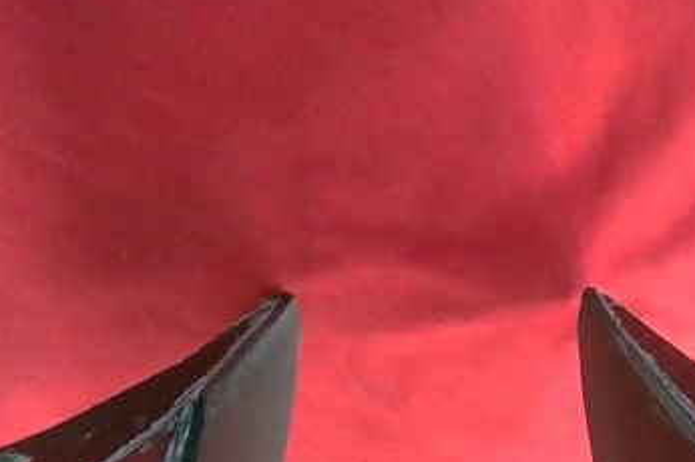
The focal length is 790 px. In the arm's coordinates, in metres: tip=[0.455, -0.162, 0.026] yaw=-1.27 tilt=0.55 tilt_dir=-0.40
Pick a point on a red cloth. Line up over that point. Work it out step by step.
Red cloth: pixel (428, 35)
Going straight down, the gripper lands at: (414, 286)
Error right in the picture ≈ 0.003 m
Error up in the picture ≈ 0.050 m
Picture right, in the arm's axes = (cos(yaw), sin(yaw)) = (cos(-1.27), sin(-1.27)) = (0.296, -0.955)
Picture up, in the arm's axes = (-sin(yaw), cos(yaw)) = (0.955, 0.296)
Move = error right × picture right + error up × picture up = 0.003 × (0.296, -0.955) + 0.050 × (0.955, 0.296) = (0.049, 0.012) m
Target = tip + move = (0.455, -0.162) + (0.049, 0.012) = (0.504, -0.150) m
Length of the move = √(0.049² + 0.012²) = 0.050 m
Lined up already (within 0.02 m)? 0.050 ≥ 0.02, so no
